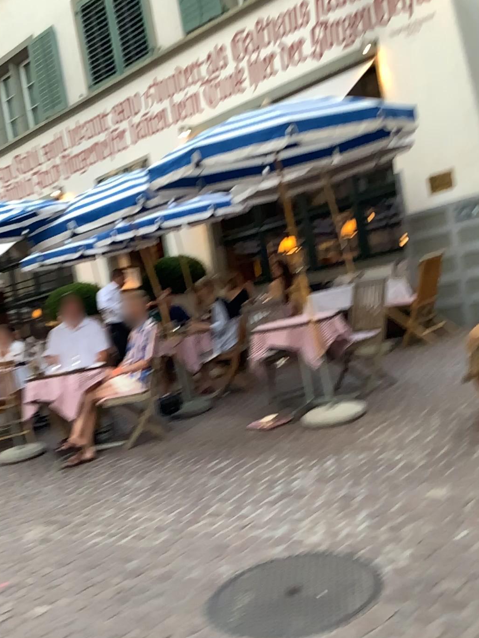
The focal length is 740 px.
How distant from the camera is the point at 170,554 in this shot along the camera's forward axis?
3.63 m

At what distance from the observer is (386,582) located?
289cm

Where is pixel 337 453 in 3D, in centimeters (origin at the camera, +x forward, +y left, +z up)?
(473, -62, -85)

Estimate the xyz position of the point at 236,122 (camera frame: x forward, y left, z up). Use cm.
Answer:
(481, 2, 127)

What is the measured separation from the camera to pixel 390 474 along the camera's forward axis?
13.6 feet

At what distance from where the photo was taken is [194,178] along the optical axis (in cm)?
469

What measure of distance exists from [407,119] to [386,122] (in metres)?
0.24

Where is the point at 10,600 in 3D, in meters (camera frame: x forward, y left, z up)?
(3.50, 1.10, -1.35)

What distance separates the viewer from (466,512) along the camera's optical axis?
3.38 m

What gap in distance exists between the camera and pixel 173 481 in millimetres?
4867

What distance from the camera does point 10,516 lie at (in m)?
4.82

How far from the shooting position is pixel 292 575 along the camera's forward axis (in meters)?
3.12

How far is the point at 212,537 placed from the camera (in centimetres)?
376
